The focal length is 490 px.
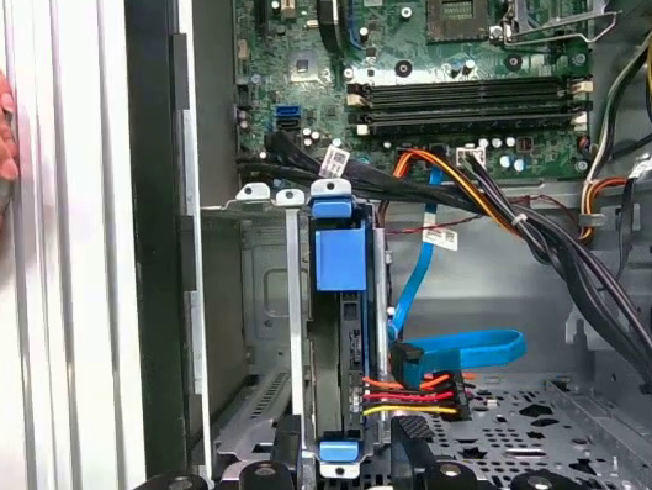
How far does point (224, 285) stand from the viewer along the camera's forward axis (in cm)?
32.0

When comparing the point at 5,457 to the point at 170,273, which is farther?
the point at 5,457

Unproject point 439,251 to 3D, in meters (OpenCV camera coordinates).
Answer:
(0.084, 0.005, 0.364)

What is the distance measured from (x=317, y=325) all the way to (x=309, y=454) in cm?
5.7

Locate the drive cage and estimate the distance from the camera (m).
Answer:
[253, 316], 0.372 m

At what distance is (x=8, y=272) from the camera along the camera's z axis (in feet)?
1.298

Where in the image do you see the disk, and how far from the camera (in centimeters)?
(340, 262), 21.1 centimeters

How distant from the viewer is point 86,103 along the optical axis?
0.387m

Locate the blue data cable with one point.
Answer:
(470, 348)

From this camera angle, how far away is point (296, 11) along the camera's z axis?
350 millimetres

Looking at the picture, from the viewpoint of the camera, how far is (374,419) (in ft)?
0.723

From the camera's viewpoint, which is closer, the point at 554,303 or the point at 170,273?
the point at 170,273

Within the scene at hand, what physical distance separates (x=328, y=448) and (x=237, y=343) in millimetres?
144

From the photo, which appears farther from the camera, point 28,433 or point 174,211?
point 28,433

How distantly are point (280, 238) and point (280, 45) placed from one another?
5.53 inches

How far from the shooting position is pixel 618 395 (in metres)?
0.312

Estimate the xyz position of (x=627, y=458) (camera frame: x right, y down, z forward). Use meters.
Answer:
(0.144, 0.102, 0.233)

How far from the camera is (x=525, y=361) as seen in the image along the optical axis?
359 millimetres

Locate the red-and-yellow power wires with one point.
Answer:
(412, 394)

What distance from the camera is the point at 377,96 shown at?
341 mm

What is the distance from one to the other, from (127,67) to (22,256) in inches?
10.63
